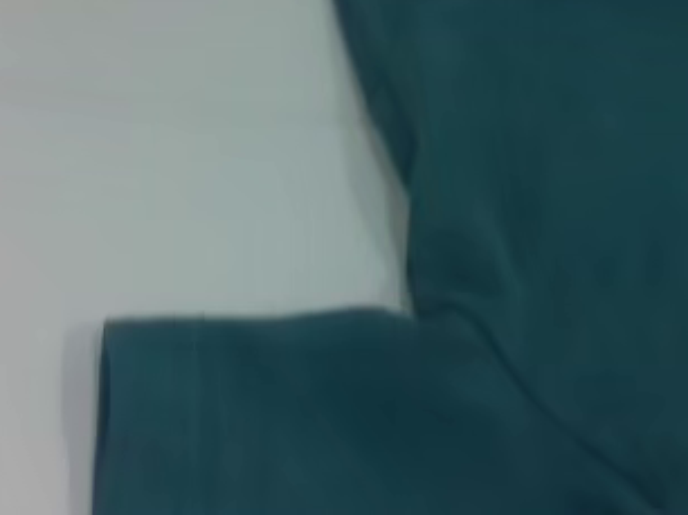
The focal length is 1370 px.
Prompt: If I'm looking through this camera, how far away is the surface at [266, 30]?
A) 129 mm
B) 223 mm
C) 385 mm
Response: C)

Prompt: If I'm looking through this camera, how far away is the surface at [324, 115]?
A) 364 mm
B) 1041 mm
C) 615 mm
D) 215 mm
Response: A)

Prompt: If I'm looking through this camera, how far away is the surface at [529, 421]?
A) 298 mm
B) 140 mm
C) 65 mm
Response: A)

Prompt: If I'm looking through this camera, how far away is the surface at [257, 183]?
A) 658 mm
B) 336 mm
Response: B)

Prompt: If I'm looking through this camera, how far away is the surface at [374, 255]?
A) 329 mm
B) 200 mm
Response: A)

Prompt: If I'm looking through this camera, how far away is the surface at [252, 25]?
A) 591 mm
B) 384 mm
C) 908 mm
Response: B)

